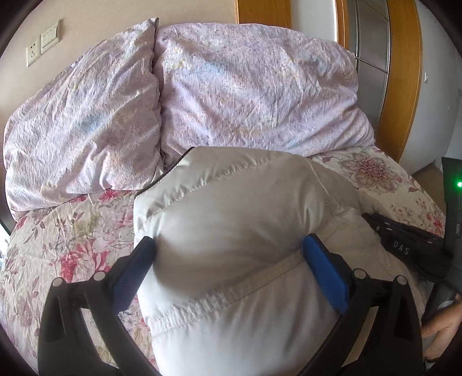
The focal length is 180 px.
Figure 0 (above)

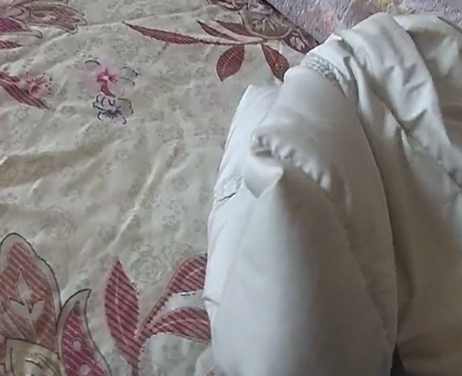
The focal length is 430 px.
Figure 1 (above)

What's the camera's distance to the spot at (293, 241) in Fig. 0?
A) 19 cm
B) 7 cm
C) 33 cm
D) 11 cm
D) 11 cm

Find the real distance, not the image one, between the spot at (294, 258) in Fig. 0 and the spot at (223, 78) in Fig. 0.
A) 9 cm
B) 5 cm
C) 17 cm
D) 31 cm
D) 31 cm

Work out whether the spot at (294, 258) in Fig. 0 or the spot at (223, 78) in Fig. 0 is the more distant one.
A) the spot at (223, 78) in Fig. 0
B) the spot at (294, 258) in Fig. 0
A) the spot at (223, 78) in Fig. 0

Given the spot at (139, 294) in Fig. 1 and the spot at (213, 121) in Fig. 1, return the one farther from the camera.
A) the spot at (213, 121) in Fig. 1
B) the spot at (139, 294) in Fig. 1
A) the spot at (213, 121) in Fig. 1

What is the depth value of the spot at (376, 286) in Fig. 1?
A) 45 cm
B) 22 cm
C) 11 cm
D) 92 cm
C) 11 cm

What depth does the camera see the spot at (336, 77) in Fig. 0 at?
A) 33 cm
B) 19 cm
A) 33 cm

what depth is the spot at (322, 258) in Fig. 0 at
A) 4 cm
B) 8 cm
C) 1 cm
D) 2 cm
B) 8 cm

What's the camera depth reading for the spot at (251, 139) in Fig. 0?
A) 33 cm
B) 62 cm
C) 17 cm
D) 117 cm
A) 33 cm

